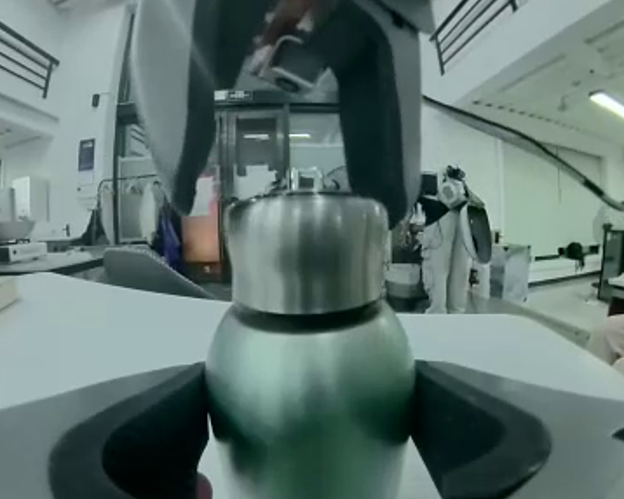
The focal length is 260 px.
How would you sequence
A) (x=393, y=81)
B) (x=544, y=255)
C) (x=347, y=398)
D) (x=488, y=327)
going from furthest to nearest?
1. (x=544, y=255)
2. (x=488, y=327)
3. (x=393, y=81)
4. (x=347, y=398)

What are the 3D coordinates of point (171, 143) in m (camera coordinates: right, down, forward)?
(-0.036, -0.027, 0.060)

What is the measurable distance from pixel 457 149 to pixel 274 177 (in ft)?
7.810

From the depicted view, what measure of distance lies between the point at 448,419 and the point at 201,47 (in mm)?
132

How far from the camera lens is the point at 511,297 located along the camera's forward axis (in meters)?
2.808

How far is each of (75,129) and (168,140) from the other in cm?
439.9

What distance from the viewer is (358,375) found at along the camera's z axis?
0.069 metres

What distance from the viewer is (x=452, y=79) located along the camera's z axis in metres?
2.745

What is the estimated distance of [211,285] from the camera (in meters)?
3.169

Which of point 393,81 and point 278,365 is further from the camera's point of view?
point 393,81

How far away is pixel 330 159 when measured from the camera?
3414 millimetres

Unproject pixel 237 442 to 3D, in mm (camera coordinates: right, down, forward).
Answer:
(-23, 62, 72)

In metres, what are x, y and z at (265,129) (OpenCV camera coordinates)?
(-0.607, -1.587, 3.252)

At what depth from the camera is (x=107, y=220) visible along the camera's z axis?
282.3 cm

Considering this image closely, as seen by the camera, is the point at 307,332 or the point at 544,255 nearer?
the point at 307,332

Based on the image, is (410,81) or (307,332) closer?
(307,332)

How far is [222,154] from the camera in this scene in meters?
3.189

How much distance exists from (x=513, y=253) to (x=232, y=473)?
3.658 m

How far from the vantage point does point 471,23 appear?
225.6cm

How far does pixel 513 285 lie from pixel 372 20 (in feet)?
12.183

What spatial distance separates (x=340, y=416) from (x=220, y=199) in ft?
11.247

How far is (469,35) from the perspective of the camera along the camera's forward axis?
233.4 centimetres

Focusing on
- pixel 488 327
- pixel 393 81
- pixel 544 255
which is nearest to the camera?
pixel 393 81
